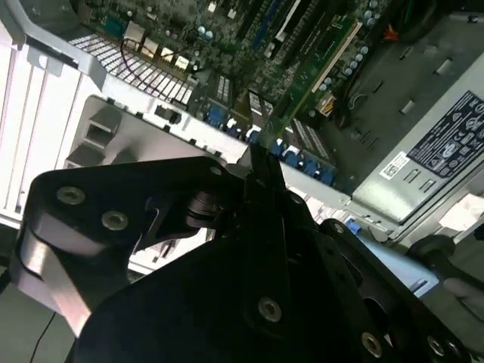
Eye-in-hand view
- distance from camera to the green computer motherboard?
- Maybe 0.35 metres.
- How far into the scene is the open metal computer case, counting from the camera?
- 0.25 metres, roughly.
